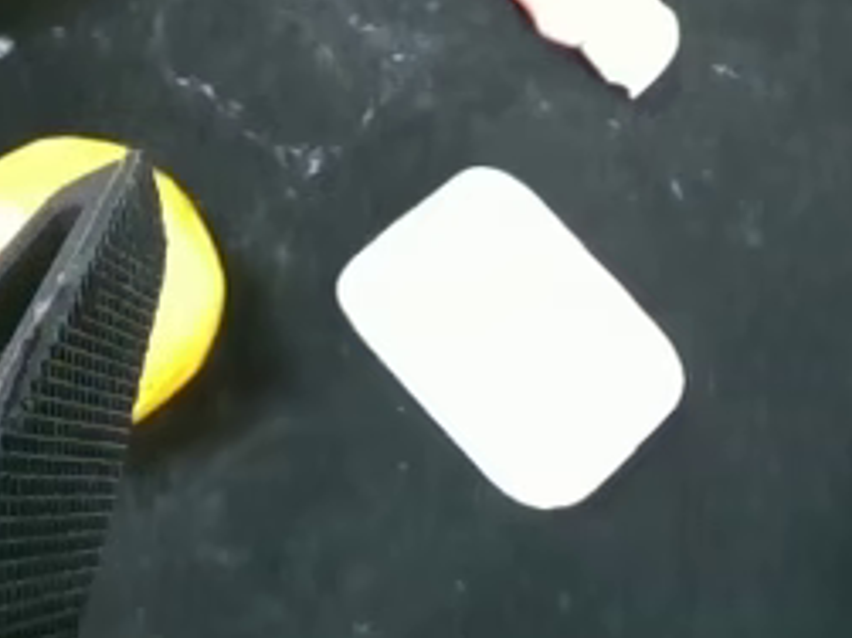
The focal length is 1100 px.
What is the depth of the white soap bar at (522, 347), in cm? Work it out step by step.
Real size: about 8.8 cm
Endpoints: (402, 218), (627, 459)
Size in the image = sqrt((627 - 402)^2 + (459 - 218)^2) = 330 px
Depth = focal length * real size / size in the image = 1100 * 8.8 / 330 = 29.3 cm
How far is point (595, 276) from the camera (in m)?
0.311
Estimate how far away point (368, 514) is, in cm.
27.8
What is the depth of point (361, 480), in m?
0.281
